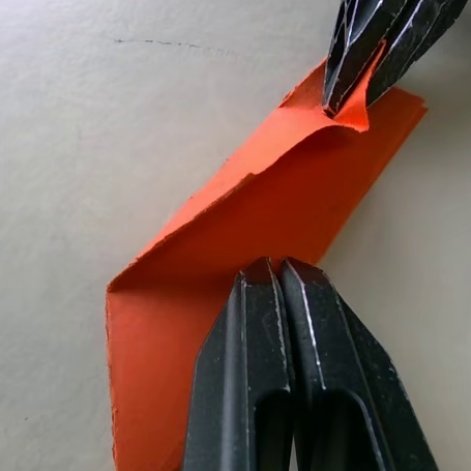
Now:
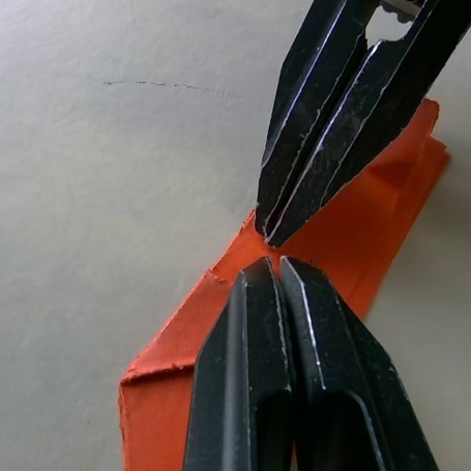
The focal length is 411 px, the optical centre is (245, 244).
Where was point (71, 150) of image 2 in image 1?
[82, 98]
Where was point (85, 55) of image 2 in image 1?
[99, 16]
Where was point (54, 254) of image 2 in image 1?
[61, 185]
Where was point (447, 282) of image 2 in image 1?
[418, 222]
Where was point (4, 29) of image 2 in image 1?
out of view
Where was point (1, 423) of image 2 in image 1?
[7, 320]
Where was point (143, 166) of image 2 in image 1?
[145, 113]
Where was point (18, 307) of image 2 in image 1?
[26, 228]
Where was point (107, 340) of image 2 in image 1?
[102, 257]
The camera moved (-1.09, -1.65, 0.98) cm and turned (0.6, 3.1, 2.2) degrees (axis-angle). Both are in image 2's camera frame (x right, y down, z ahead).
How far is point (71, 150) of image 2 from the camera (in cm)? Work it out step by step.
Match in image 1: (82, 98)
Lens distortion: small
With the camera's turn undone = (82, 98) rotated by (-0.6, -3.1, -2.2) degrees = (51, 106)
Shift in y = 106 - 150 = -44 px
Pixels from centre = 106 - 244 = -138 px
Depth = (focal length · move down - pixels from centre · move ahead) / shift = (411 · (-1.65) - (-138) · 0.98) / (-44) = (-678.15 - (-135.24)) / (-44) = -542.91 / (-44) = 12.3 cm
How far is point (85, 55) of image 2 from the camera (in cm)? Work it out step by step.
Match in image 1: (99, 16)
Lens distortion: small
With the camera's turn undone = (99, 16) rotated by (-0.6, -3.1, -2.2) degrees = (66, 23)
Shift in y = 23 - 55 = -32 px
Pixels from centre = 23 - 244 = -221 px
Depth = (focal length · move down - pixels from centre · move ahead) / shift = (411 · (-1.65) - (-221) · 0.98) / (-32) = (-678.15 - (-216.58)) / (-32) = -461.57 / (-32) = 14.4 cm
